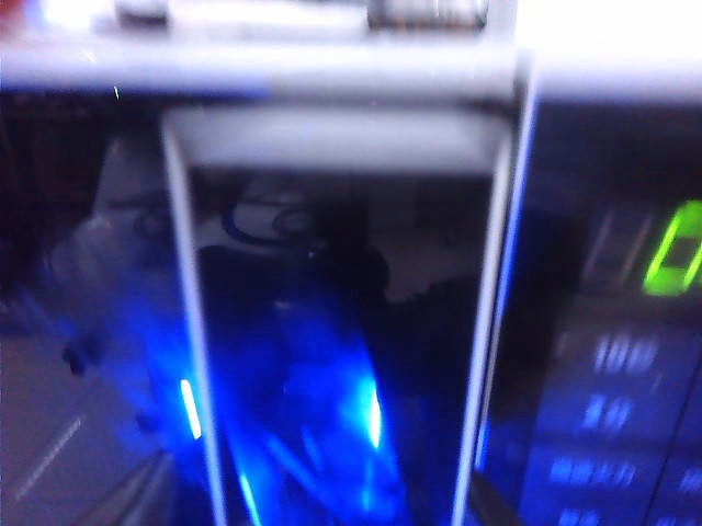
1. Looking down from my wrist, is the green display @ x=675, y=250 off to my left?
nope
2. Given the gripper's current pointing direction, how far ahead of the fingertips is the green display @ x=675, y=250? Use meters. Number only.
0.013
3. In the wrist camera's image, what's the vertical gap between the green display @ x=675, y=250 and the gripper's pointing direction? Use meters.
up: 0.039
